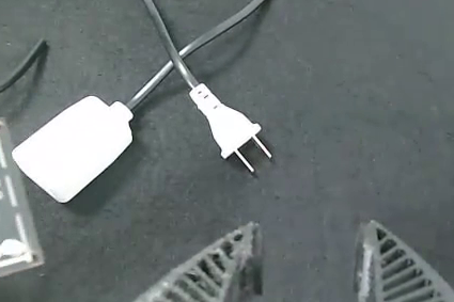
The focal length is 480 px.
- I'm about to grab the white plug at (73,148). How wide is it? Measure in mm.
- approx. 32 millimetres
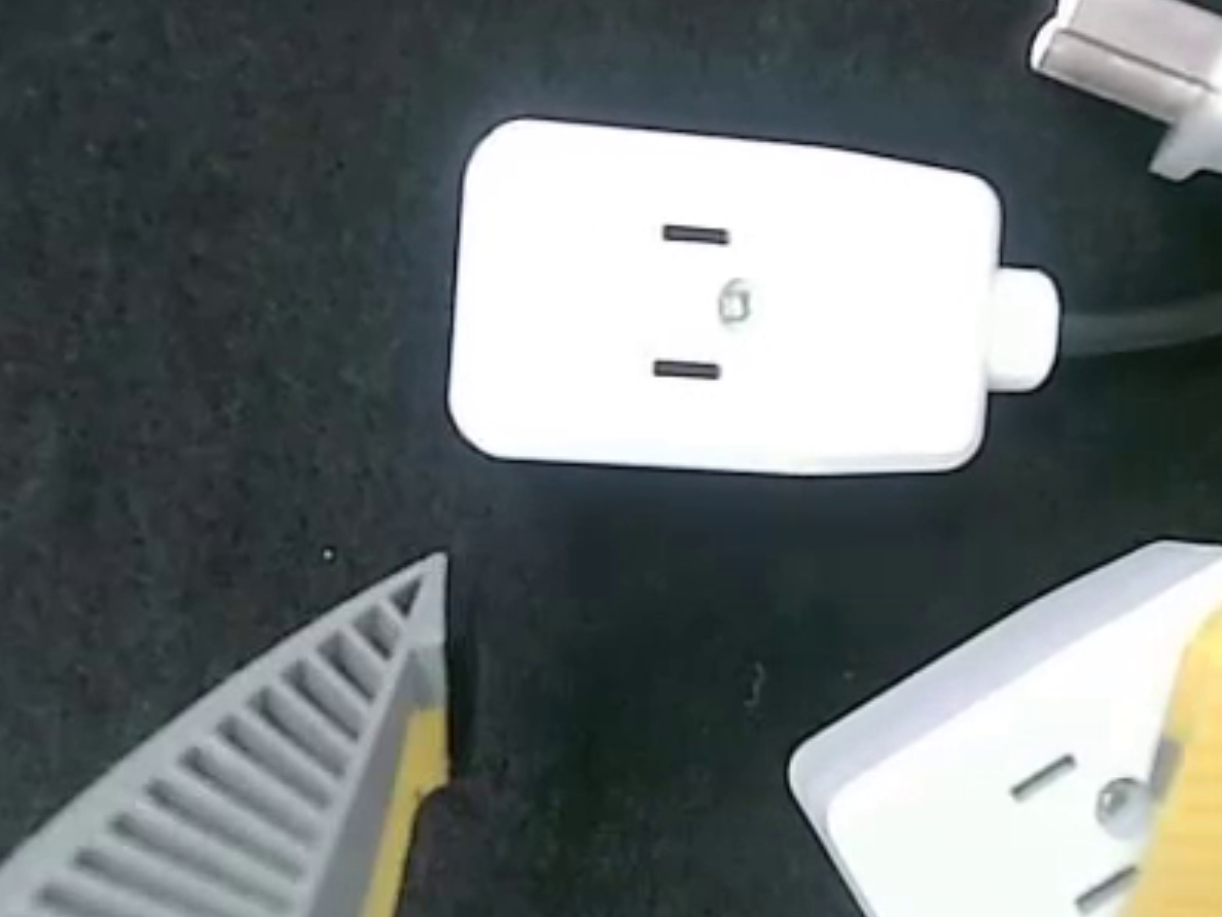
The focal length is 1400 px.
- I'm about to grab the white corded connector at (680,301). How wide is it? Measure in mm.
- approx. 29 millimetres
